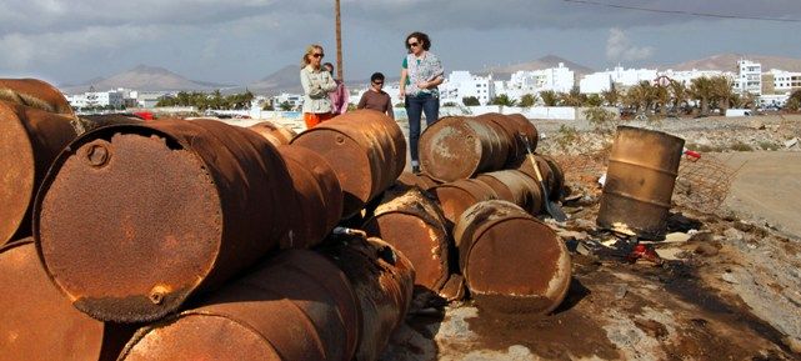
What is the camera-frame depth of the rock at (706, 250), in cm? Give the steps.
Opposite edges: (696, 247), (718, 253)
Real size across the view ≈ 25.8 cm
Size in pixels = √((718 − 696)² + (253 − 247)²) = 23 px
Focal length ≈ 700 px
Distance = focal length × real size / size in pixels = 700 × 25.8 / 23 = 785.2 cm
